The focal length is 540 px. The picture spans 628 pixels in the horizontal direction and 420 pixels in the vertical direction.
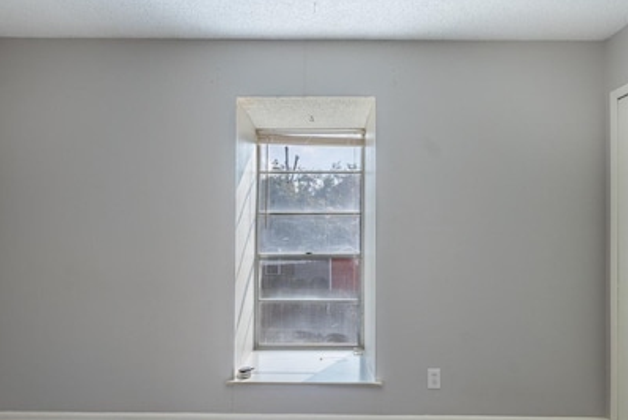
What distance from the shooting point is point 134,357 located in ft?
10.8

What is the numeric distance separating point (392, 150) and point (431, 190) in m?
0.35

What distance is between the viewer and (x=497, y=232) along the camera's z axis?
11.4 ft

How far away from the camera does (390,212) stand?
11.4ft

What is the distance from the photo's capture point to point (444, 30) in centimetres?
344

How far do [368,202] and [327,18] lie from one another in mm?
1280

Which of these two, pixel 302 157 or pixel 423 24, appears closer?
pixel 423 24

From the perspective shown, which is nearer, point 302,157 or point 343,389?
point 343,389

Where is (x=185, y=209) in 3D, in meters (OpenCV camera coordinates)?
(-0.82, 0.00, 3.39)

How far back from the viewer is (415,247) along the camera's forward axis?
3.45 metres

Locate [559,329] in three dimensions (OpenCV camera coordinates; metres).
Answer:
(1.53, 0.75, 3.43)

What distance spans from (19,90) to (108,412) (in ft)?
7.02

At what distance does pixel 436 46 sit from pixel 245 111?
130 centimetres

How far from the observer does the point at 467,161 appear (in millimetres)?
3507

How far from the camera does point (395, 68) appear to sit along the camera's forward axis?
3567 mm

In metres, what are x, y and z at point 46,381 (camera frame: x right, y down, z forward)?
(-1.71, 1.09, 3.24)

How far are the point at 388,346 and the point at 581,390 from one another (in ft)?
4.03

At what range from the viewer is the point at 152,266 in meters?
3.34

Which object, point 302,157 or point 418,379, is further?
point 302,157

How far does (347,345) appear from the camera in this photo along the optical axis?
4.12 meters

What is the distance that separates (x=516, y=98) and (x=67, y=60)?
9.42ft
